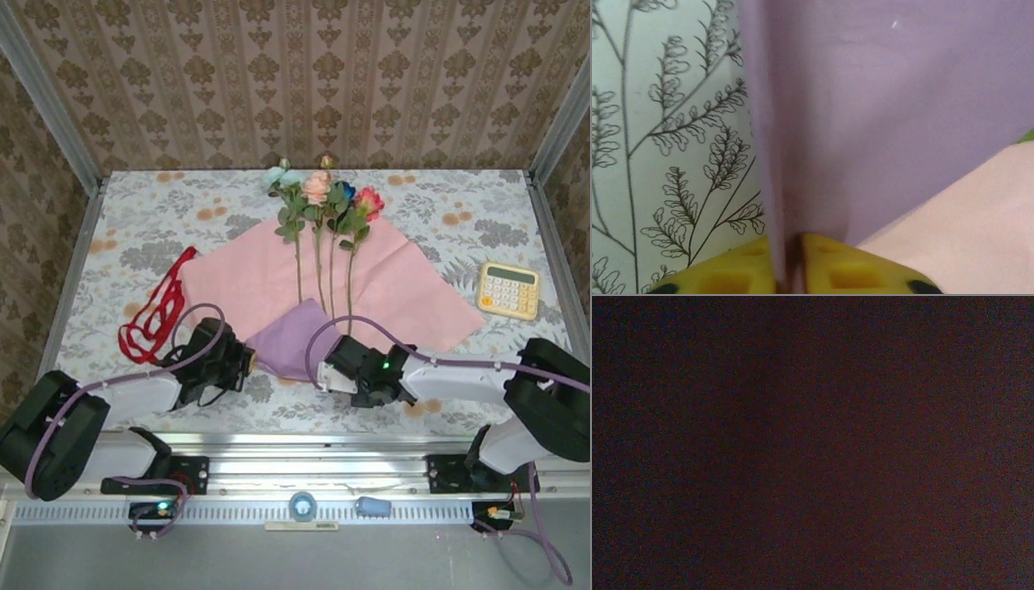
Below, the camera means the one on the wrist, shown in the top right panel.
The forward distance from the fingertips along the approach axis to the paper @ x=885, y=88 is 1.5 centimetres.
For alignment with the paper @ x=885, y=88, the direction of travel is right.
